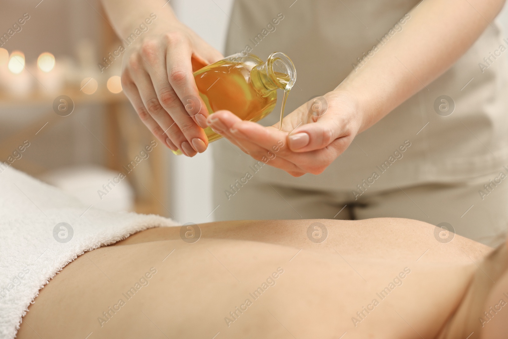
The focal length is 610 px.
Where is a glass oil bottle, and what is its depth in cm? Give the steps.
Location: (244, 86)
Edge pixels: (184, 104), (295, 70)
Size in pixels = √((295 − 184)² + (104 − 70)²) = 116 px
Physical size ≈ 12.5 cm
Depth = focal length × physical size ÷ size in pixels = 610 × 12.5 ÷ 116 = 65.7 cm
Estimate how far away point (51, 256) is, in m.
0.63
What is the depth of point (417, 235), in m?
0.60
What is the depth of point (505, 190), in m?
0.79
